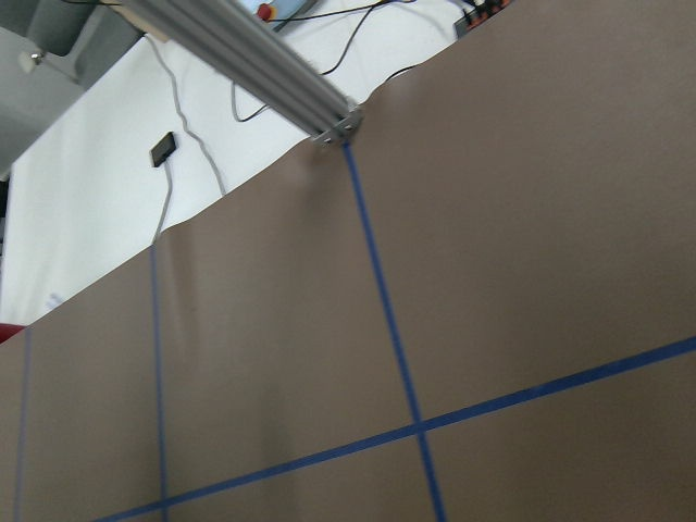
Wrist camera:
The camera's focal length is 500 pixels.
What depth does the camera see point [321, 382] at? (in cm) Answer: ~53.5cm.
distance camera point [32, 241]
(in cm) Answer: ~104.2cm.
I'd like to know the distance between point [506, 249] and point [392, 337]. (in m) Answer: ~0.143m.
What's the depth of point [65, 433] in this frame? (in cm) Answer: ~69.1cm.
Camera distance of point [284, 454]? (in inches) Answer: ~21.0in.
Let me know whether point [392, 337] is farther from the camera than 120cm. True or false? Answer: False.
